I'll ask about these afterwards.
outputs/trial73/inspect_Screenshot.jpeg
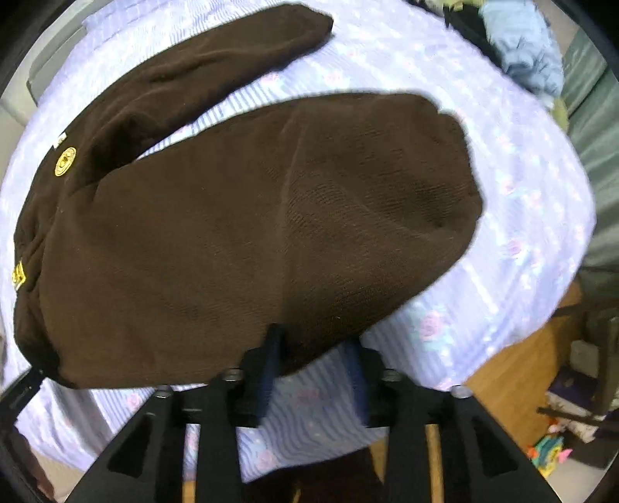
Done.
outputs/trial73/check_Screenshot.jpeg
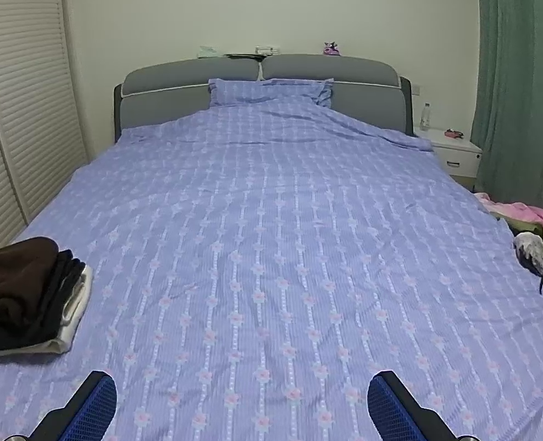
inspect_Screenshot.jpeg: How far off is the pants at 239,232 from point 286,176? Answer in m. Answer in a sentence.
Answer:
A straight line from point 286,176 to the pants at 239,232 would be 0.043 m long.
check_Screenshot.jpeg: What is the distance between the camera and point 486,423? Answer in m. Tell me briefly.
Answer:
The distance between the lens and point 486,423 is 0.422 m.
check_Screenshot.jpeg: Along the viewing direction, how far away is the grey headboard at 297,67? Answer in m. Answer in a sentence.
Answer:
Measured from the camera, the grey headboard at 297,67 is 1.961 m away.
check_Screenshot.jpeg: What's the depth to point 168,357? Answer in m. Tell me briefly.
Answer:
The picture puts point 168,357 at a depth of 0.551 m.
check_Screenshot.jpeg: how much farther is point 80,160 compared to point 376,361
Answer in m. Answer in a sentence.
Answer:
Point 80,160 is farther from the camera than point 376,361 by 1.701 m.
